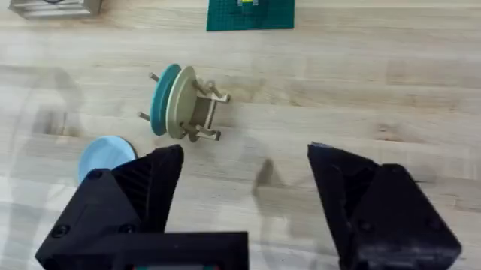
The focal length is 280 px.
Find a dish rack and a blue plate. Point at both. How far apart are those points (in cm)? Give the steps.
Dish rack: pixel (197, 112), depth ≈ 48.6 cm
Blue plate: pixel (106, 157), depth ≈ 50.1 cm
Gap across the image ≈ 18.6 cm
Depth gap = 50.1 - 48.6 = 1.5 cm
Straight-line distance = sqrt(gap across the image^2 + depth gap^2) = sqrt(18.6^2 + 1.5^2) = 18.7 cm
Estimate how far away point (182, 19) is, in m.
0.534
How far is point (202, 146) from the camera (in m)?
0.477
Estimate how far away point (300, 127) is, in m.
0.453
